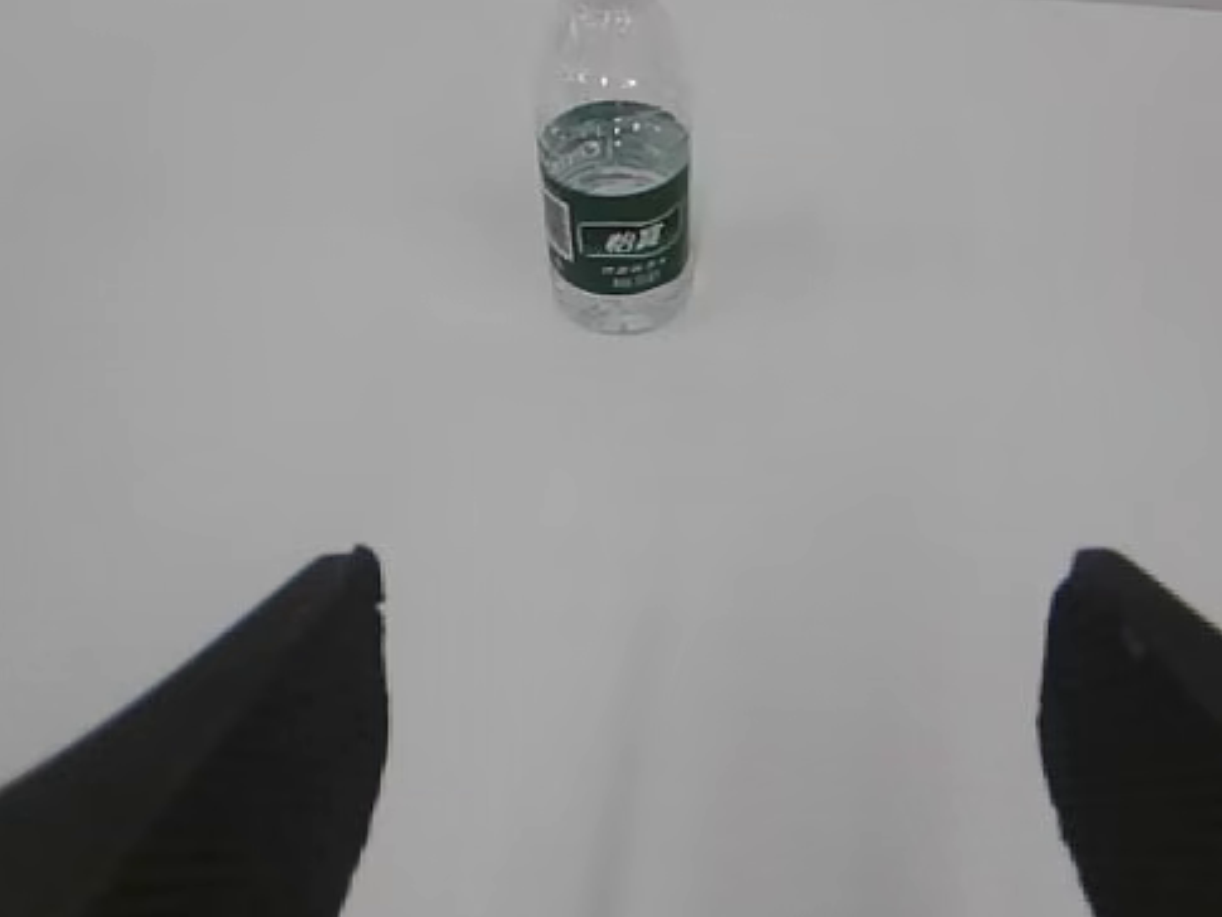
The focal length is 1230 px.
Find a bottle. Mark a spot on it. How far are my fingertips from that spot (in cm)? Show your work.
Where the fingertips would meet: at (709, 592), depth ≈ 12.1 cm
Bottle: at (611, 124), depth ≈ 45.5 cm
Ahead = object depth - fingertip depth = 45.5 - 12.1 = 33.4 cm
Right of the fingertips ≈ -3.9 cm
Down from the fingertips ≈ -10.2 cm
Distance = sqrt(ahead^2 + right^2 + down^2) = sqrt(33.4^2 + (-3.9)^2 + (-10.2)^2) = 35.1 cm
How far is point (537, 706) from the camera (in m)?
0.409
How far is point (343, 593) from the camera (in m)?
0.106
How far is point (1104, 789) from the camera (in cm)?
10.3
